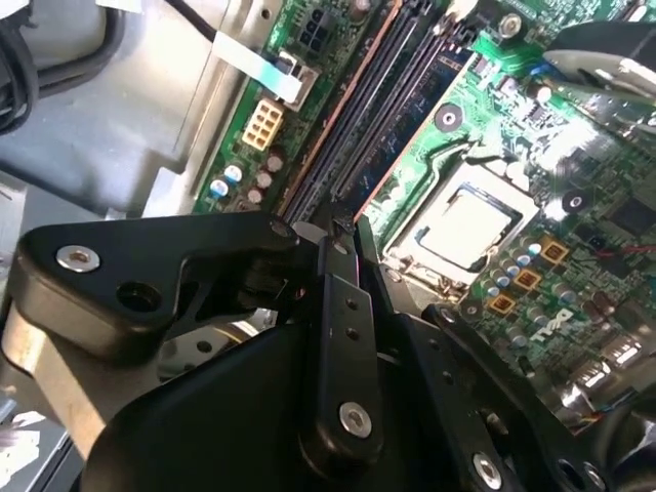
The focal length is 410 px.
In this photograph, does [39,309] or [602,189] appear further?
[602,189]

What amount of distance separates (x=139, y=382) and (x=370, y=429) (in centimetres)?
3.9

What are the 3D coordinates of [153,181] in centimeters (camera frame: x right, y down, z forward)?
(-8.9, -3.3, 20.7)

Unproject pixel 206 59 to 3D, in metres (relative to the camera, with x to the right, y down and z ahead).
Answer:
(-0.053, -0.082, 0.179)

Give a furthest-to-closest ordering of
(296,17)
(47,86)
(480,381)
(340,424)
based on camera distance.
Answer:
1. (47,86)
2. (296,17)
3. (480,381)
4. (340,424)

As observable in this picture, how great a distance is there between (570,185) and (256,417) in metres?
0.182

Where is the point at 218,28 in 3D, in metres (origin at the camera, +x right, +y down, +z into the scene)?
(-0.047, -0.093, 0.173)

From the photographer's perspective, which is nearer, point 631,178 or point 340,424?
point 340,424

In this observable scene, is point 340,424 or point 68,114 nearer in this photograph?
point 340,424

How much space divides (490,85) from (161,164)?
0.157m

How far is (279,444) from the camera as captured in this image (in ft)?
0.199

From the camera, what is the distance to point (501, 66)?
16.2cm

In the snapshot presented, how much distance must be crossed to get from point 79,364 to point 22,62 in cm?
15.2

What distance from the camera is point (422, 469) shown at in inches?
2.62

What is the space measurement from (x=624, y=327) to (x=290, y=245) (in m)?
0.213

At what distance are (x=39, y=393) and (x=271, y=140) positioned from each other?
0.124 m

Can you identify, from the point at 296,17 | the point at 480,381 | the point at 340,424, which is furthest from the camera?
the point at 296,17

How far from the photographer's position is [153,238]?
3.36 inches

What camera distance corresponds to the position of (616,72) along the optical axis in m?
0.109

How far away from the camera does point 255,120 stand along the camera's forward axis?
165mm

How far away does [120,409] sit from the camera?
0.061 meters

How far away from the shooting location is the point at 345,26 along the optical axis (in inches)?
6.07

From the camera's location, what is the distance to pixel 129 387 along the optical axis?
0.065 m
